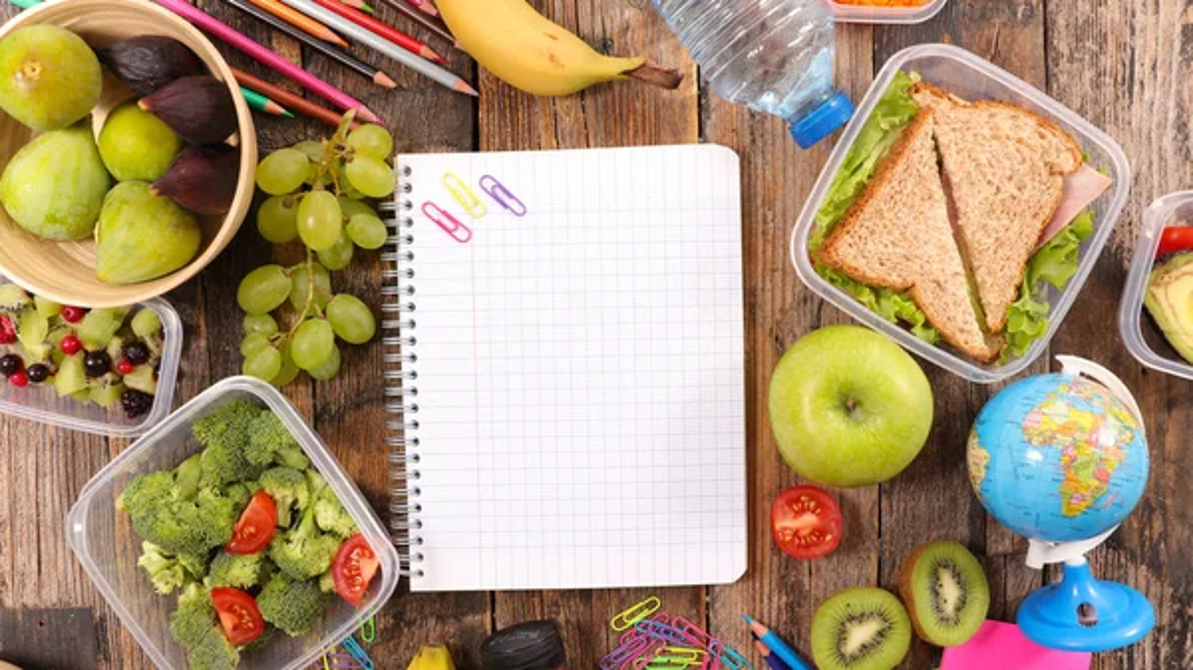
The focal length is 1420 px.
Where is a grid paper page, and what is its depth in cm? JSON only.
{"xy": [579, 372], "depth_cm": 69.8}
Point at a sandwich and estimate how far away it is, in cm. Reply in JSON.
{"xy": [957, 219], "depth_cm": 67.6}
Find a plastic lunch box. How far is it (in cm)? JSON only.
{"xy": [971, 88], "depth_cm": 68.2}
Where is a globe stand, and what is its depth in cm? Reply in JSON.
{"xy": [1078, 587], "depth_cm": 66.8}
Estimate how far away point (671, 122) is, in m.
0.69
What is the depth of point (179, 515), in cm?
66.1
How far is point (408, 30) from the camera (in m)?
0.69
